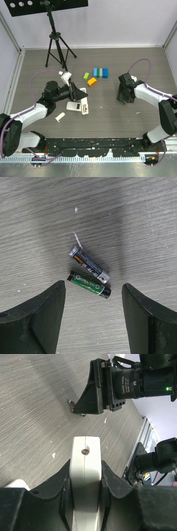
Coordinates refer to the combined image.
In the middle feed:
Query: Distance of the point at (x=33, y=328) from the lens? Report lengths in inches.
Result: 2.9 in
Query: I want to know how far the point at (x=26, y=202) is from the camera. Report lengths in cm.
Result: 13.5 cm
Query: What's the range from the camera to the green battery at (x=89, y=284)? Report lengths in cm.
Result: 15.6 cm
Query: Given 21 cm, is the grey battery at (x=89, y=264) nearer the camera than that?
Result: yes
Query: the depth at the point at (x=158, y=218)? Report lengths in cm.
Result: 13.0 cm
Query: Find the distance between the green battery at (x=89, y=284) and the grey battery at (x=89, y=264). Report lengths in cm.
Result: 2.0 cm
